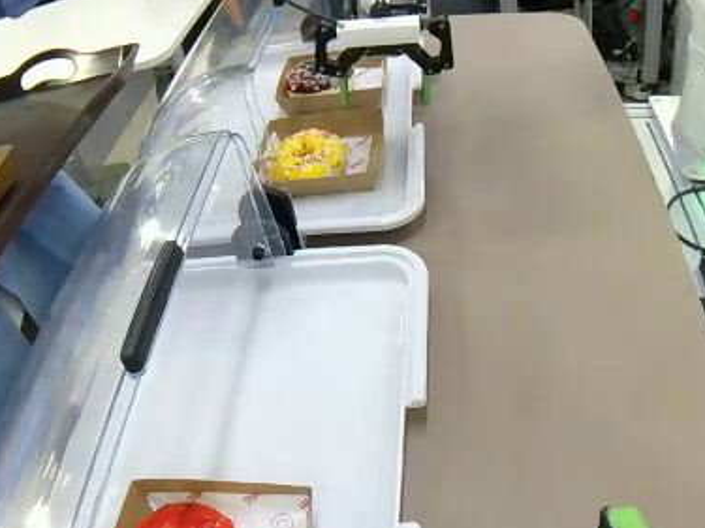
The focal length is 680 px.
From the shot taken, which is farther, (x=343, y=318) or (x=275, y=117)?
(x=275, y=117)

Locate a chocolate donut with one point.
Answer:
[307, 77]

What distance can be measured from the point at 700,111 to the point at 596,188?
419 millimetres

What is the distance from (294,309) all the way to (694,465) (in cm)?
36.7

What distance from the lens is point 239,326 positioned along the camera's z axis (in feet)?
1.952

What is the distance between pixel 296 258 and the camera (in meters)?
0.649

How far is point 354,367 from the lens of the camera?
55.7 cm

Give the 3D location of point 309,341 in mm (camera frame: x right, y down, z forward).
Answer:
(-37, 65, 576)

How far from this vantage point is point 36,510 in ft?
1.499

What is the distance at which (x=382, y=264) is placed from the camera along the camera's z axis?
0.636 meters

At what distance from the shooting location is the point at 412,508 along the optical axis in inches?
18.37

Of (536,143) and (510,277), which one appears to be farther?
(536,143)

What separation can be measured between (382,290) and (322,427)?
162mm

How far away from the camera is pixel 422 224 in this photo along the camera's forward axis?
718mm

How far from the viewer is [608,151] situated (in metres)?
0.819

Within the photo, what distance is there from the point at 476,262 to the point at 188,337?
0.288m

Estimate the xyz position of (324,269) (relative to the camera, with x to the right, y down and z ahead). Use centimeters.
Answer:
(-2.6, 0.5, 63.7)

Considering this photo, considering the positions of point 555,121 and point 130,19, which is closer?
point 555,121
